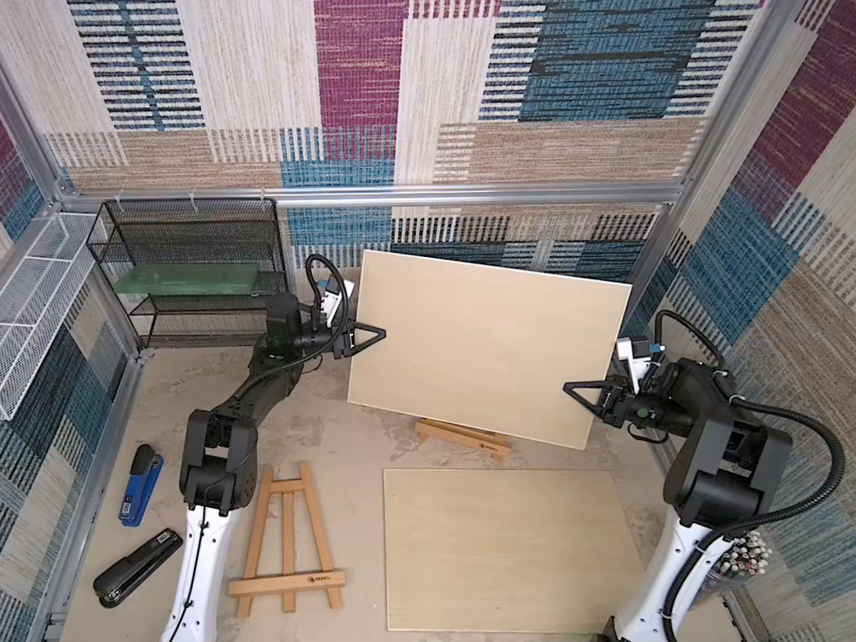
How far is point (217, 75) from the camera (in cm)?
80.0
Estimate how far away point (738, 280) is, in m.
0.86
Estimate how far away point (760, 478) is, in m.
0.57
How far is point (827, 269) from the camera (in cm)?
69.4
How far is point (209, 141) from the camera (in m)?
0.88
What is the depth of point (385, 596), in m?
0.84
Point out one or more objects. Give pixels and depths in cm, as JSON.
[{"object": "green board on shelf", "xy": [146, 277], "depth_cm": 100.7}]
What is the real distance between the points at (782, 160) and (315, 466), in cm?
92.5
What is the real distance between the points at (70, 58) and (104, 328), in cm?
54.3
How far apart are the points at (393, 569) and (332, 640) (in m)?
0.15
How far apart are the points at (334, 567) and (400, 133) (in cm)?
77.4
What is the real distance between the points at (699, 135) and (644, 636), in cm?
85.0
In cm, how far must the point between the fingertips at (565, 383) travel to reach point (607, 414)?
8.8
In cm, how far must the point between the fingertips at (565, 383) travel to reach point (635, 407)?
11.6
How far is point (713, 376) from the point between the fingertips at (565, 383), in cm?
21.8
